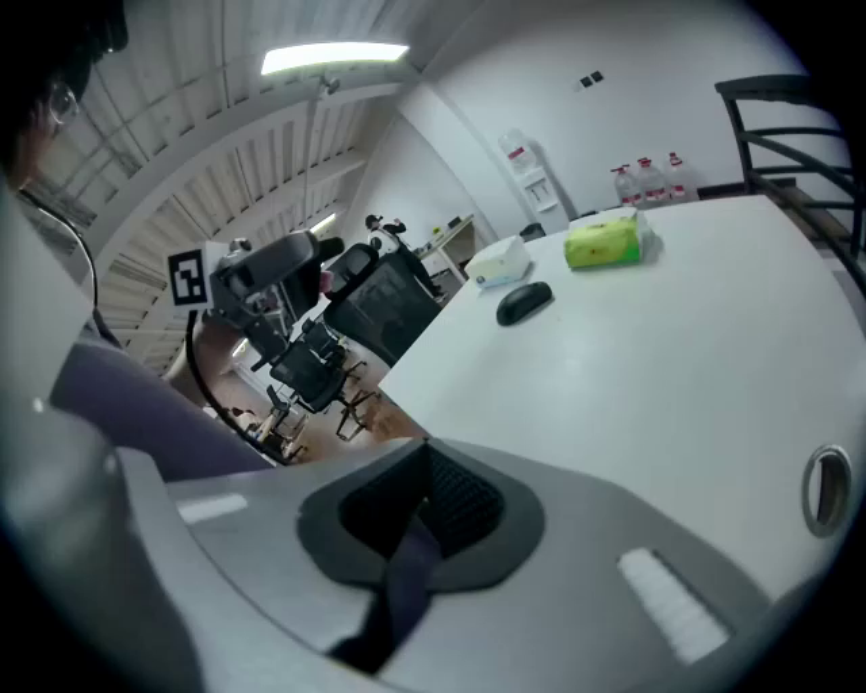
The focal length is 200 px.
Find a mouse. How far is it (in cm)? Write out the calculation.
Location: (524, 302)
Opposite edges: (497, 317), (549, 287)
Span in the image = sqrt((549 - 497)**2 + (317 - 287)**2) = 60 px
True span ~ 10.8 cm
Distance from the camera = focal length * true span / span in the image = 200 * 10.8 / 60 = 36.0 cm
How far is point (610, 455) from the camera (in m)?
0.129
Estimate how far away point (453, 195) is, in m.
2.770
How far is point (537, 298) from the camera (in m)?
0.333
